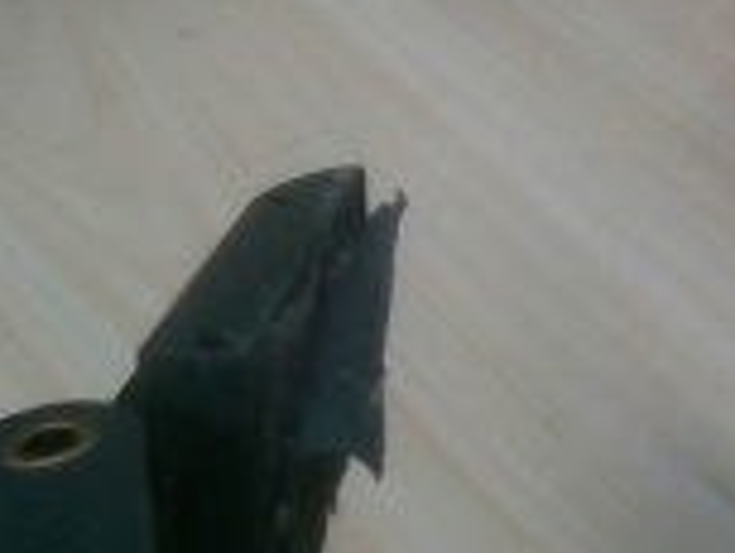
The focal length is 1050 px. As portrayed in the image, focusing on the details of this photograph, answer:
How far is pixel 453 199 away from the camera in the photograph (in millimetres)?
169

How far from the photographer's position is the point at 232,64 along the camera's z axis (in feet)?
0.641

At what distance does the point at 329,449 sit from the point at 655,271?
3.40 inches

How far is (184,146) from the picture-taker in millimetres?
188

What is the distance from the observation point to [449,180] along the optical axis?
0.561 feet

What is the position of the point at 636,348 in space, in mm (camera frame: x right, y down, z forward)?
(39, 10, 149)

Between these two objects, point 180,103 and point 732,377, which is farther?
point 180,103

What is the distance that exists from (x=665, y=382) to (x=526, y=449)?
0.071ft

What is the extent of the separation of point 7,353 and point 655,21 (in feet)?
0.393

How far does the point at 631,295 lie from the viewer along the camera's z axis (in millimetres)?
153

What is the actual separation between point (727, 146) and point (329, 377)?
10.1 cm

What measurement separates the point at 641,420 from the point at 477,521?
0.085ft

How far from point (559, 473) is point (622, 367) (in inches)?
0.69

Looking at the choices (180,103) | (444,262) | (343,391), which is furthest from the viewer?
(180,103)

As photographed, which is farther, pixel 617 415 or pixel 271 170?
pixel 271 170

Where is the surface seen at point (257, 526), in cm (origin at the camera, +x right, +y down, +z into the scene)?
(-0.7, 1.7, 7.5)

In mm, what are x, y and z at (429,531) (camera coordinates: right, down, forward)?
(9, 34, 144)

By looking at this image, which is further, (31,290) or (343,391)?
(31,290)

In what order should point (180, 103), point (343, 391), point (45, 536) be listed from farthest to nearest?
point (180, 103) > point (343, 391) > point (45, 536)

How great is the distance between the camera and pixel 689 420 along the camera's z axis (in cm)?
14.2

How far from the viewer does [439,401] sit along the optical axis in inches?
6.02

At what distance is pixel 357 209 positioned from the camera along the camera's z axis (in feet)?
0.325

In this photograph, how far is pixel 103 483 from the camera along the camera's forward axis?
67 millimetres
